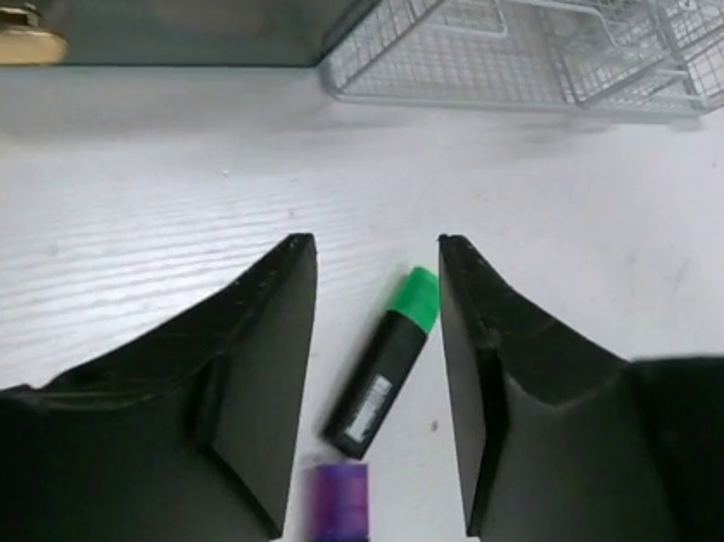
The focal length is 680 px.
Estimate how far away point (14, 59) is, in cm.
26.6
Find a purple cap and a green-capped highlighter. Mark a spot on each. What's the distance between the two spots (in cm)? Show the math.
Purple cap: pixel (339, 516), depth ≈ 29.8 cm
Green-capped highlighter: pixel (386, 361), depth ≈ 34.0 cm
Difference in the image plane ≈ 6.1 cm
Depth difference = 34.0 - 29.8 = 4.2 cm
Straight-line distance = √(difference in the image plane² + depth difference²) = √(6.1² + 4.2²) = 7.4 cm
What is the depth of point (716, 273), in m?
0.555
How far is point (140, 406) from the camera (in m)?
0.055
